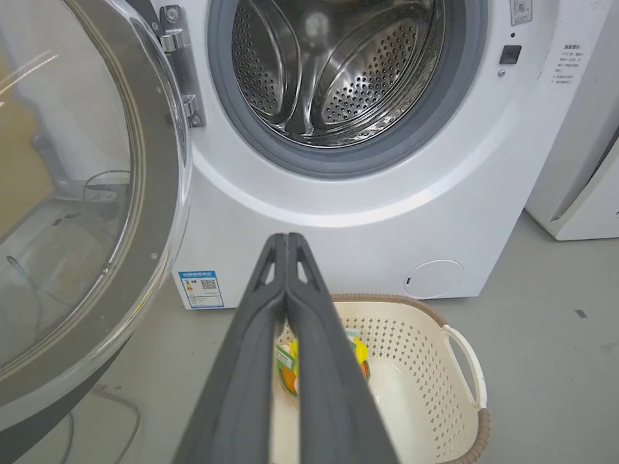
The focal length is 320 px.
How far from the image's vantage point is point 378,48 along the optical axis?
63.6cm

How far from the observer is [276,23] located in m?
0.65

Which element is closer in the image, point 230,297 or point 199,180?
point 199,180

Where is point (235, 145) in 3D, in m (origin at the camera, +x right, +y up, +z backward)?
(-0.108, 0.123, -0.443)

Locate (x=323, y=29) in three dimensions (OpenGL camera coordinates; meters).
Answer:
(0.029, 0.444, -0.670)

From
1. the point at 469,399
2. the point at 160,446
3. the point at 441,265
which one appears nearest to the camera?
the point at 469,399

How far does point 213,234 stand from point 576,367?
2.258ft

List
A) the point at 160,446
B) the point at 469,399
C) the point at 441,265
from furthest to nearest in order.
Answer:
the point at 441,265, the point at 160,446, the point at 469,399

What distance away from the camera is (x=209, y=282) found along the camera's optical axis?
0.59 metres

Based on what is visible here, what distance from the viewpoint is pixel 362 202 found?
51.2 cm

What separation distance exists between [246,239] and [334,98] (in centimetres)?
42.9

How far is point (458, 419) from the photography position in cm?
40.5

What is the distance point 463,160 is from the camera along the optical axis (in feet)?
1.56

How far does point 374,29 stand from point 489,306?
62.5cm

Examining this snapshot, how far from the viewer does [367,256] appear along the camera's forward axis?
22.34 inches

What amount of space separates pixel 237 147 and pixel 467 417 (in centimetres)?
46.0

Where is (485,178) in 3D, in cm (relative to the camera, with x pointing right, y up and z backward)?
(26.4, 8.1, -48.0)

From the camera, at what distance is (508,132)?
43.7 cm

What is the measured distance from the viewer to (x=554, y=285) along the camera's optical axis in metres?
0.72

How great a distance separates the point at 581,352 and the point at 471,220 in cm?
34.9

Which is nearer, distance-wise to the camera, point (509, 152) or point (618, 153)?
point (509, 152)

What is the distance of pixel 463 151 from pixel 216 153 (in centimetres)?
36.4

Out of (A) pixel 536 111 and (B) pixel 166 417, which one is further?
(B) pixel 166 417
